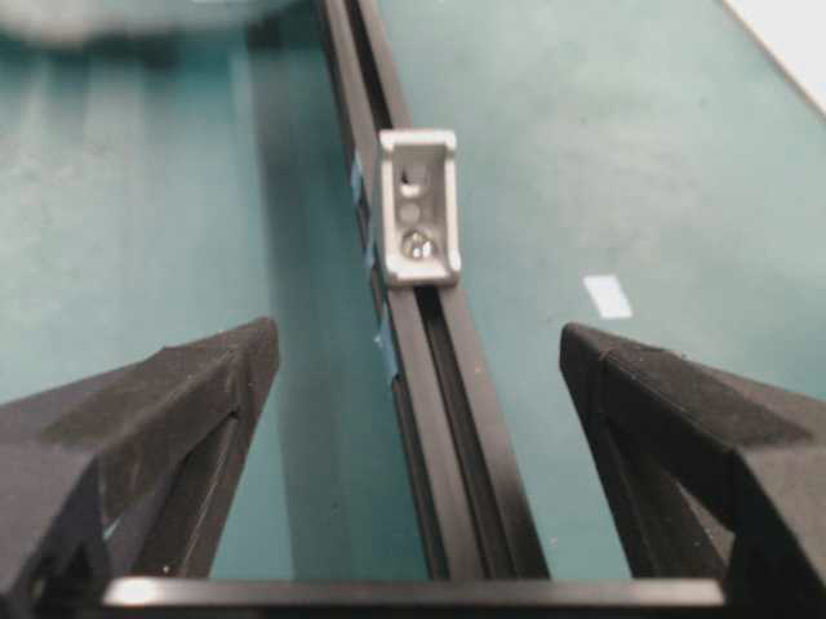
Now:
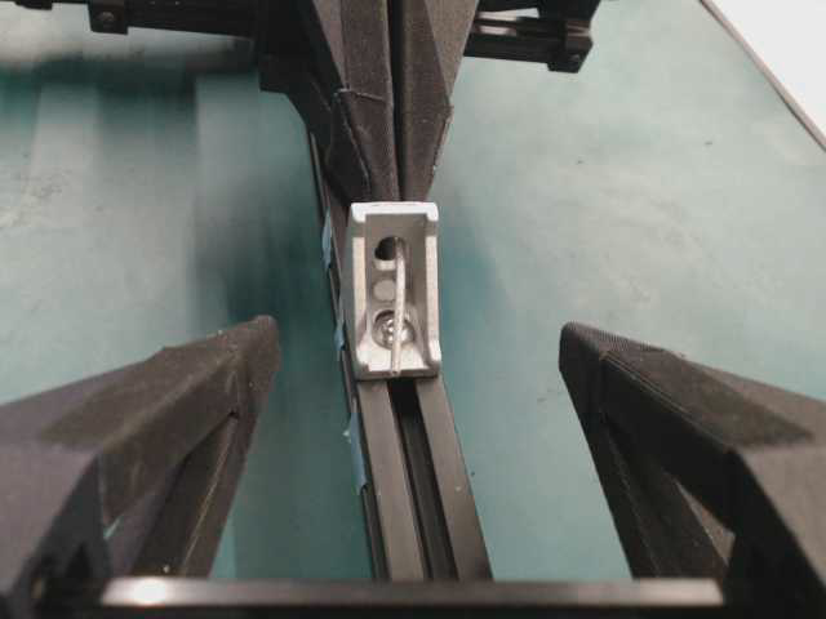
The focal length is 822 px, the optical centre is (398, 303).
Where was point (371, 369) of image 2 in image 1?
[399, 277]
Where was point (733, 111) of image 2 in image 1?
[727, 73]
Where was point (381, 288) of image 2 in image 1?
[406, 210]
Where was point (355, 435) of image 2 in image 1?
[386, 335]
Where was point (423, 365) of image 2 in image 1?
[445, 274]
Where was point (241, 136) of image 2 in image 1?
[273, 100]
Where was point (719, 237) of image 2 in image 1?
[713, 184]
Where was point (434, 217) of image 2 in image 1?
[452, 146]
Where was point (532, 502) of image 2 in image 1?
[543, 405]
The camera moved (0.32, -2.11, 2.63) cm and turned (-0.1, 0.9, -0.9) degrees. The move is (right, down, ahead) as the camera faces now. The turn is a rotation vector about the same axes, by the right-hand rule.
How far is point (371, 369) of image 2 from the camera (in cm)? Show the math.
In image 1: (399, 277)
Lens distortion: small
Without the rotation = (399, 277) rotated by (0.1, -0.9, 0.9) degrees = (387, 275)
Parallax in y = 275 − 369 = -94 px
Pixels from centre = 275 − 303 = -28 px
Depth = (focal length × move down − pixels from centre × move ahead) ÷ parallax = (822 × (-2.11) − (-28) × 2.63) ÷ (-94) = (-1734.42 − (-73.64)) ÷ (-94) = -1660.78 ÷ (-94) = 17.7 cm
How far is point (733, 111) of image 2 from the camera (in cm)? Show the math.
In image 1: (727, 73)
Lens distortion: small
Without the rotation = (727, 73) rotated by (0.1, -0.9, 0.9) degrees = (716, 78)
Parallax in y = 78 − 111 = -33 px
Pixels from centre = 78 − 303 = -225 px
Depth = (focal length × move down − pixels from centre × move ahead) ÷ parallax = (822 × (-2.11) − (-225) × 2.63) ÷ (-33) = (-1734.42 − (-591.75)) ÷ (-33) = -1142.67 ÷ (-33) = 34.6 cm
